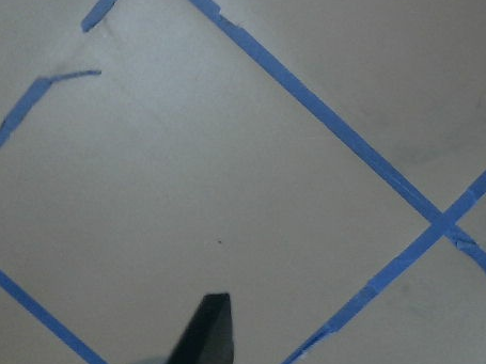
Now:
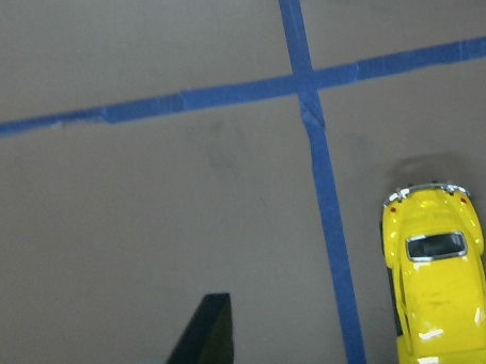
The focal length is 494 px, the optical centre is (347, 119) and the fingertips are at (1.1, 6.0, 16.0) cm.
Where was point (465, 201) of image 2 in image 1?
out of view
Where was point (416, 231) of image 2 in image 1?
out of view
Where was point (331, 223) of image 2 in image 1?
out of view
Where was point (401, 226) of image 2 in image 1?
out of view
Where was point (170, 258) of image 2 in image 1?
out of view
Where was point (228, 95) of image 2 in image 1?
[399, 265]
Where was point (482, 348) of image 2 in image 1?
out of view
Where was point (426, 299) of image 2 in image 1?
out of view
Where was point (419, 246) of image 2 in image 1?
out of view
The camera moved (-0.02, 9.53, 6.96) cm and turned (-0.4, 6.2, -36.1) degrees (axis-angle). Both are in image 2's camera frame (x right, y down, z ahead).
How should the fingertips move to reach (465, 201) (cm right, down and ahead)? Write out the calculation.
Match in image 1: out of view, so can't triangulate
Estimated depth ≈ 23.5 cm
Right of the camera = (x - centre x) × depth / focal length = (465 - 347) × 23.5 / 494 = 5.6 cm
Down from the camera = (y - centre y) × depth / focal length = (201 - 119) × 23.5 / 494 = 3.9 cm
Offset = (right, down, depth) - fingertips = (5.6, 3.9, 23.5) - (1.1, 6.0, 16.0) = (4.5, -2.1, 7.5) cm
Between the fingers? no
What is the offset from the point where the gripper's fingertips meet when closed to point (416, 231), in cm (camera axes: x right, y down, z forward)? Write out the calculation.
Match in image 1: out of view, so can't triangulate
Estimated depth ≈ 22.8 cm
Right of the camera = (x - centre x) × depth / focal length = (416 - 347) × 22.8 / 494 = 3.2 cm
Down from the camera = (y - centre y) × depth / focal length = (231 - 119) × 22.8 / 494 = 5.2 cm
Offset = (right, down, depth) - fingertips = (3.2, 5.2, 22.8) - (1.1, 6.0, 16.0) = (2.1, -0.8, 6.8) cm
Between the fingers? no
